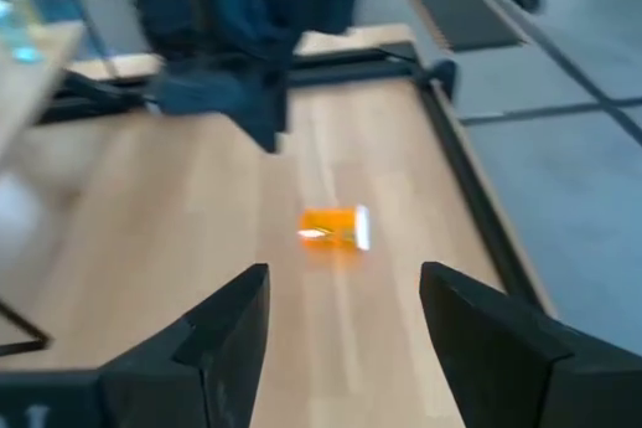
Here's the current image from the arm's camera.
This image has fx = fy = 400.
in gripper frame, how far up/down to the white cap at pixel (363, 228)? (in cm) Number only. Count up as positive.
-11.3
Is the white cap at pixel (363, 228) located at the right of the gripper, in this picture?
Yes
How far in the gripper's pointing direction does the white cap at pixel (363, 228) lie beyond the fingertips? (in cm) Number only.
30.9
